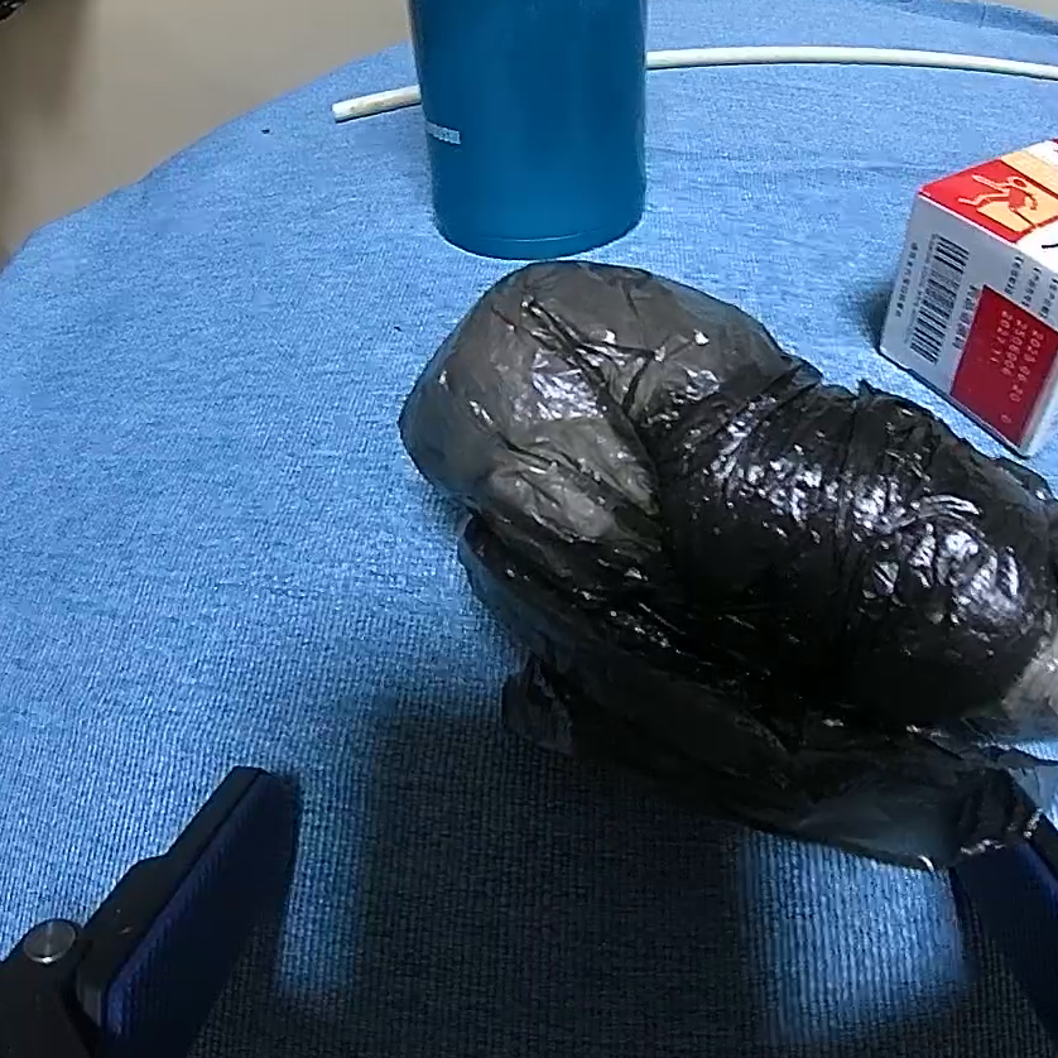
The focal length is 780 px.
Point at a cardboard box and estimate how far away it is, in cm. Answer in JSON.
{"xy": [1042, 265], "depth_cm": 13.5}
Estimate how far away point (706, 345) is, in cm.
11.6
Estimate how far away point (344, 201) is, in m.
0.246
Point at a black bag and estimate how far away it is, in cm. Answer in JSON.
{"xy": [775, 595], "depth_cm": 10.1}
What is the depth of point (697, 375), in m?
0.113
